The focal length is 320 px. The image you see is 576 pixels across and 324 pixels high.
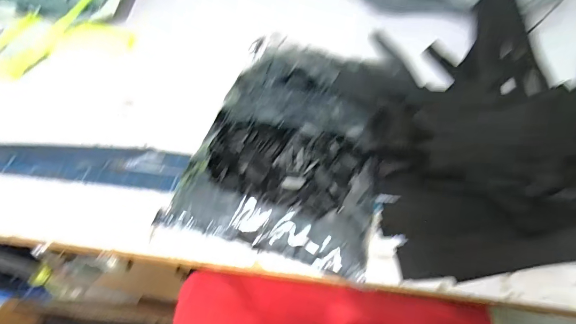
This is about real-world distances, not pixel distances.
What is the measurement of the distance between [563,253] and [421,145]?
0.669ft

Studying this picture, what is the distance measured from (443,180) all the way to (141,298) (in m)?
1.064

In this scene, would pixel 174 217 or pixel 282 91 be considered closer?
pixel 174 217

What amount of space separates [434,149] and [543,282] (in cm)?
19.7

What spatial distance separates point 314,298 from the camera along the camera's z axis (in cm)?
55.0

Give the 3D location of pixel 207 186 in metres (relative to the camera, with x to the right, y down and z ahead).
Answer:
(-0.109, 0.033, 0.429)

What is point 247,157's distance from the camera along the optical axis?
0.471 meters

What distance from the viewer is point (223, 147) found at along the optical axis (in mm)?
485

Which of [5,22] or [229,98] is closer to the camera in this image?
[229,98]

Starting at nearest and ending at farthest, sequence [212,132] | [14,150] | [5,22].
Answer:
[212,132], [14,150], [5,22]

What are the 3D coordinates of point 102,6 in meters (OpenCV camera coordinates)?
(-0.428, -0.359, 0.738)

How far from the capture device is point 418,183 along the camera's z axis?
0.425m

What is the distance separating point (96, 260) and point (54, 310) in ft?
0.500

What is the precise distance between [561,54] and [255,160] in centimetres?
58.3

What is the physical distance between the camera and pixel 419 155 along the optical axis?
422 millimetres

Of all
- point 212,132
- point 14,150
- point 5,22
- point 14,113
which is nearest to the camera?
point 212,132

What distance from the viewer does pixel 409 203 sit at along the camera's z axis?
0.430 m

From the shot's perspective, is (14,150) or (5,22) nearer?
(14,150)

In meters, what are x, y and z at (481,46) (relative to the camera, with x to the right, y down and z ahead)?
(0.311, -0.185, 0.514)

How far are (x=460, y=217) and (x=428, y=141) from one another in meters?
0.106

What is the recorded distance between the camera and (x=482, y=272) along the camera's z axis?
0.392 meters

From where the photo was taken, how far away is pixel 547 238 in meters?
0.377

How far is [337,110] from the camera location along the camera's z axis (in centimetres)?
47.6
